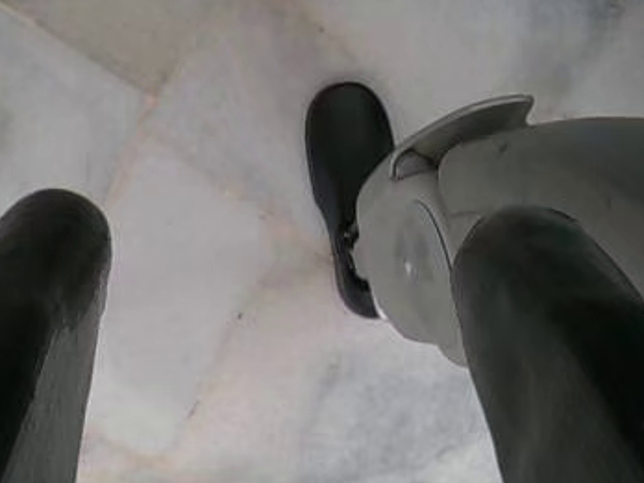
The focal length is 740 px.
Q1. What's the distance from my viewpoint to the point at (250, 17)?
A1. 57.4 cm

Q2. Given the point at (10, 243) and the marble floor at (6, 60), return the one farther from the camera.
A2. the marble floor at (6, 60)

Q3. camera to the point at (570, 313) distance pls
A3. 8.2 cm

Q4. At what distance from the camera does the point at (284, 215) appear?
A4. 60.5 cm

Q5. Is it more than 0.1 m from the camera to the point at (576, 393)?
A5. nope

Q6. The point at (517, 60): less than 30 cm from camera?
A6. nope

